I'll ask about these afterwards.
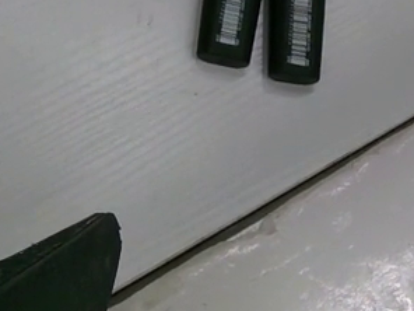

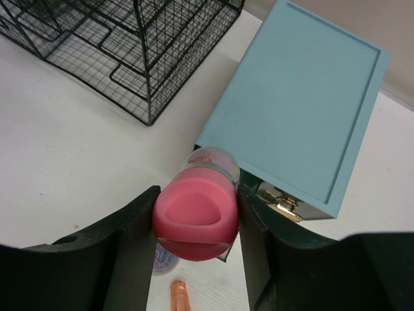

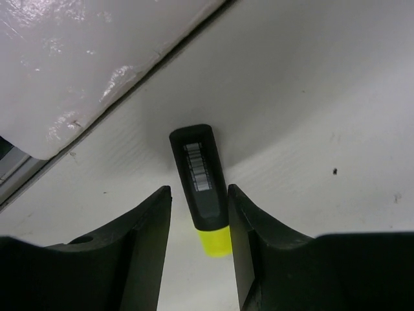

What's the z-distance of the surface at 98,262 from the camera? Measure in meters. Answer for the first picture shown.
The scene depth at the surface at 98,262 is 0.140 meters.
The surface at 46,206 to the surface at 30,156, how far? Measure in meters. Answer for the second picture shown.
A string stretched from the surface at 46,206 to the surface at 30,156 would measure 0.081 meters.
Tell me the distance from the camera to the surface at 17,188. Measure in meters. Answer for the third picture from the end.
The distance from the camera to the surface at 17,188 comes out to 0.225 meters.
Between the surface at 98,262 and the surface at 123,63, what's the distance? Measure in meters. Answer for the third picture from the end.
A straight line from the surface at 98,262 to the surface at 123,63 would be 0.122 meters long.
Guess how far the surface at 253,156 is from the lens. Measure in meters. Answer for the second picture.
In camera coordinates, the surface at 253,156 has a depth of 0.263 meters.
